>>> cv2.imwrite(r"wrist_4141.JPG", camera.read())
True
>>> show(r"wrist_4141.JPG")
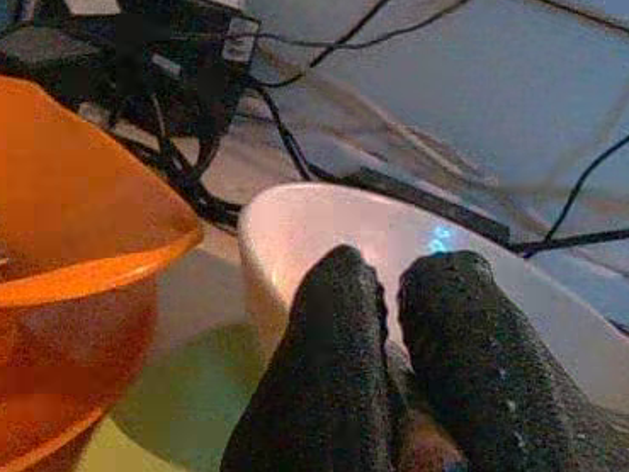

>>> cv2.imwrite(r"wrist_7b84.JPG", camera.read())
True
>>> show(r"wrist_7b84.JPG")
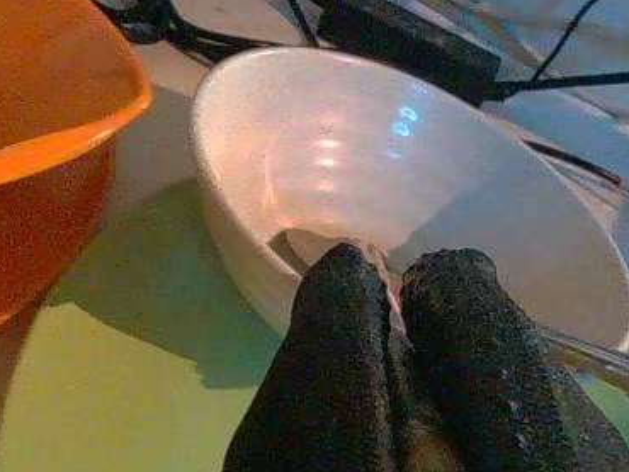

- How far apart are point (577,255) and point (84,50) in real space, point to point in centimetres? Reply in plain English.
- From point (577,255) to point (84,50) it is 18.9 cm.
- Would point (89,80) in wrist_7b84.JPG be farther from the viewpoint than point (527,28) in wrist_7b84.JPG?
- no
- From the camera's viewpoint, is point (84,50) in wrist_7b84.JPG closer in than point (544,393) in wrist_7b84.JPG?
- no
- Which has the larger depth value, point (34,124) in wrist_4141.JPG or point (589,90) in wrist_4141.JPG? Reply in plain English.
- Ranking point (34,124) in wrist_4141.JPG and point (589,90) in wrist_4141.JPG by depth, the farther comes out as point (589,90) in wrist_4141.JPG.
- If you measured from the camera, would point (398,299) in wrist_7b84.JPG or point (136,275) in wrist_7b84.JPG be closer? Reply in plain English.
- Out of point (398,299) in wrist_7b84.JPG and point (136,275) in wrist_7b84.JPG, closest to the camera is point (398,299) in wrist_7b84.JPG.
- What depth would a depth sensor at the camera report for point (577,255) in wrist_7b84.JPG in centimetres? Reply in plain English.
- Point (577,255) in wrist_7b84.JPG is at a depth of 24.2 cm.
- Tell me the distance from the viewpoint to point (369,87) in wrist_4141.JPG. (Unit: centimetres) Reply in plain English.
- The distance between the lens and point (369,87) in wrist_4141.JPG is 55.5 cm.
